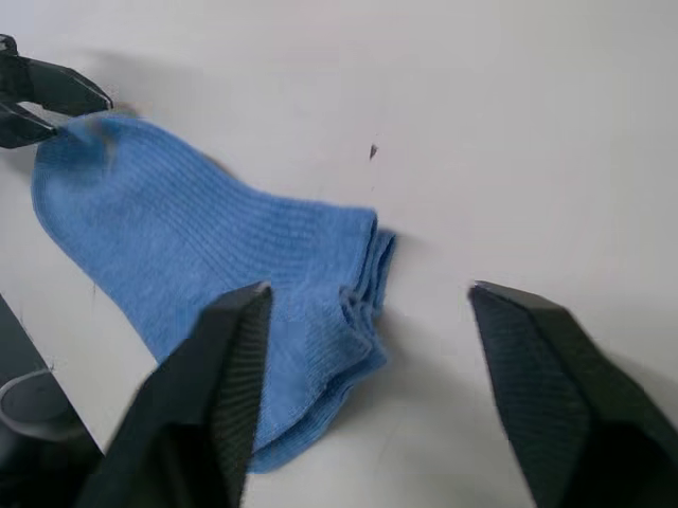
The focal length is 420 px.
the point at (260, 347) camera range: 8.9 centimeters
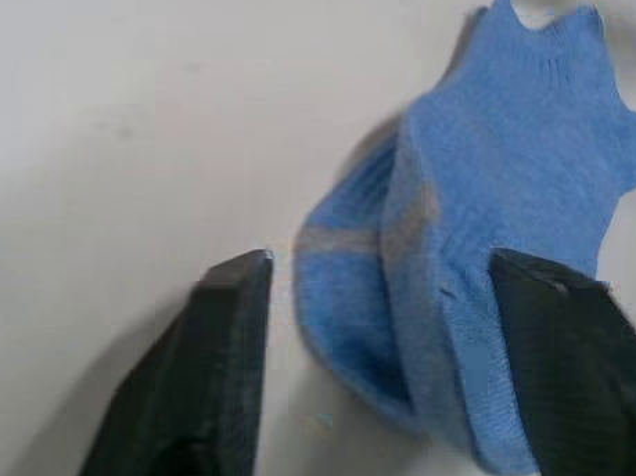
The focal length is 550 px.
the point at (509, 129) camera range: 18.9 centimeters
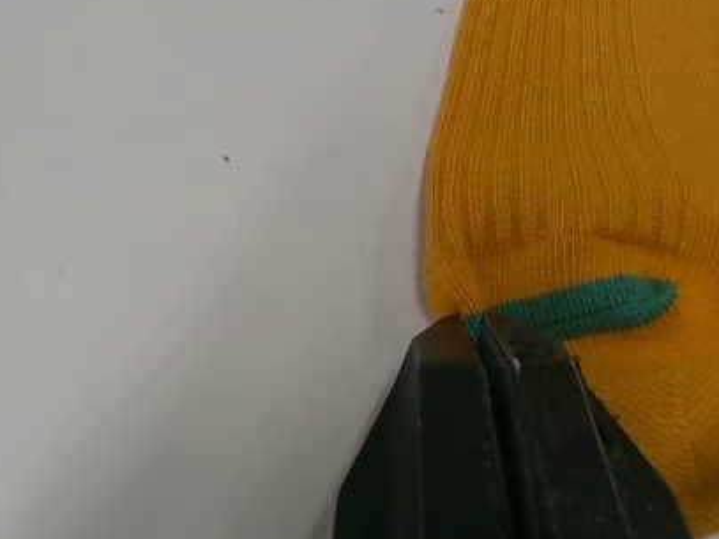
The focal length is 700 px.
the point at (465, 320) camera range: 9.5 centimeters
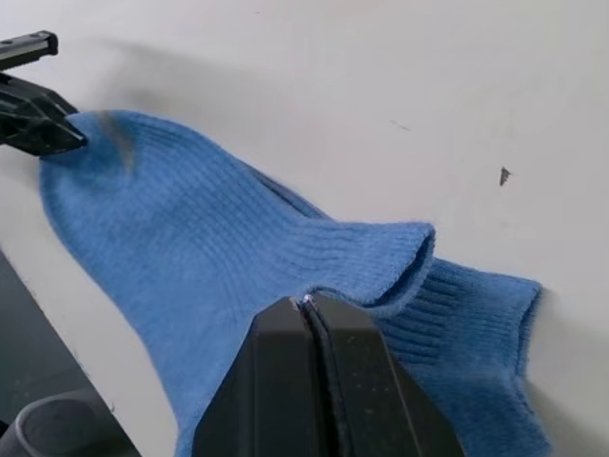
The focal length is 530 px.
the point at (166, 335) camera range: 19.8 centimeters
